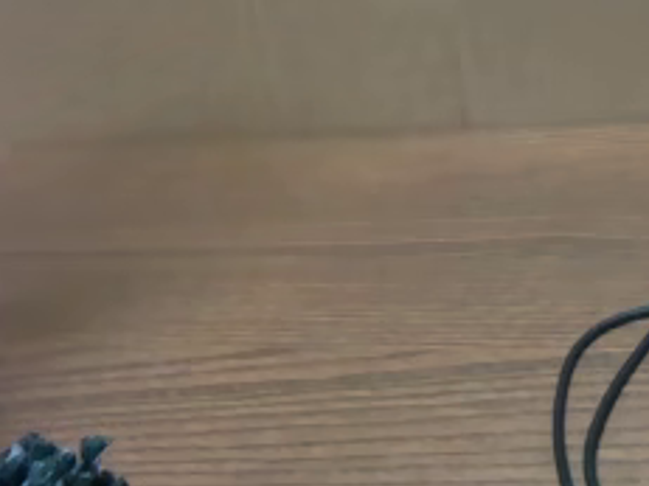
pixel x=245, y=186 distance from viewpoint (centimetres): 64.0
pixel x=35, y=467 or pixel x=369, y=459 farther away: pixel x=369, y=459
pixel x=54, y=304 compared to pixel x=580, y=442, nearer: pixel x=580, y=442
